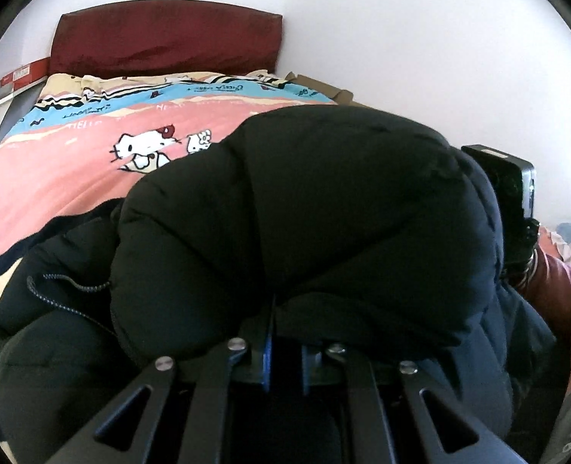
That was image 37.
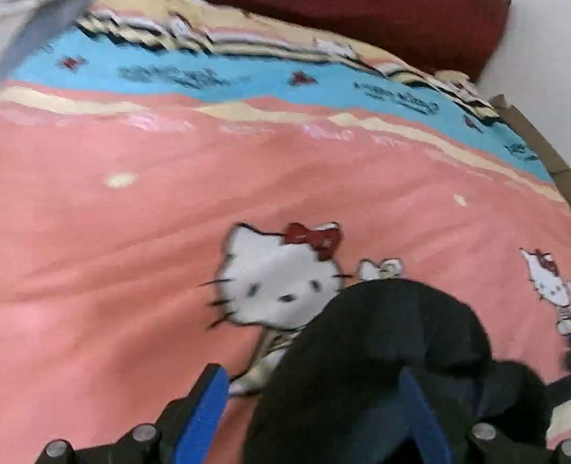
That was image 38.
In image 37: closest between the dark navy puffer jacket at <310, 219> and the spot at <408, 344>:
The spot at <408, 344>
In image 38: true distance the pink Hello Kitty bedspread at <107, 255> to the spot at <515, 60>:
1509 millimetres
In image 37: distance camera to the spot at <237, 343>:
75 millimetres
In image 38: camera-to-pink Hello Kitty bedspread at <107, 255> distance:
267 millimetres
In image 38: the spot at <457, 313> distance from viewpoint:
220 millimetres
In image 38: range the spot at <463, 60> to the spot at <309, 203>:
1204 millimetres
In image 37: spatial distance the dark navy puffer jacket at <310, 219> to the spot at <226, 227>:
39 millimetres
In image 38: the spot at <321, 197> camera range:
404 millimetres
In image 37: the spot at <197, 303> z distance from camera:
92 millimetres
